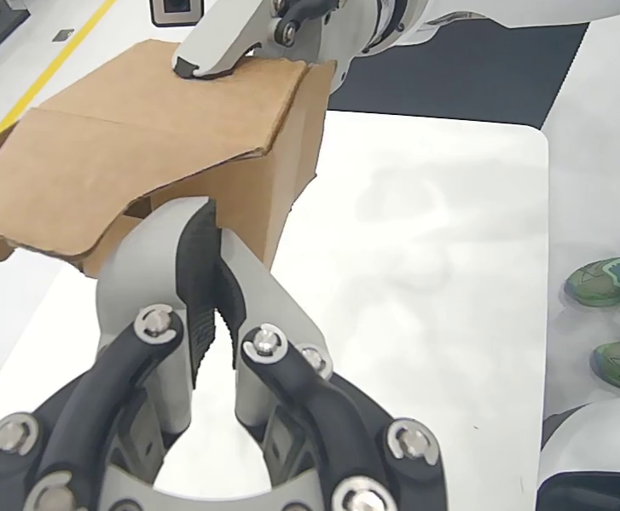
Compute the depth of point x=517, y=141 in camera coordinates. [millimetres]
588 mm
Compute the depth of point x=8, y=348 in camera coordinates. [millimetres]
1189 mm
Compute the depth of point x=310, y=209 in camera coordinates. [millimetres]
561 mm
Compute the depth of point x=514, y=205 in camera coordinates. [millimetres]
541 mm
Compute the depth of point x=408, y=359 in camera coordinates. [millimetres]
458 mm
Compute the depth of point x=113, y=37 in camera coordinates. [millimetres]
2042 mm
